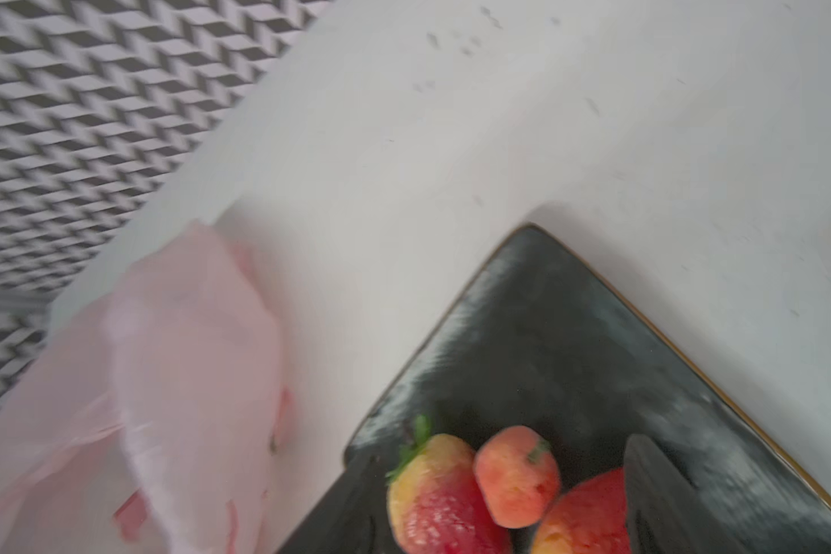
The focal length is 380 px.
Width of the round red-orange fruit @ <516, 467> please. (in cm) 3.7 centimeters
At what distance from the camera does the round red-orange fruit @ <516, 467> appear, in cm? 17.8 centimeters
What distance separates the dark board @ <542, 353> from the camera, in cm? 21.0 centimeters
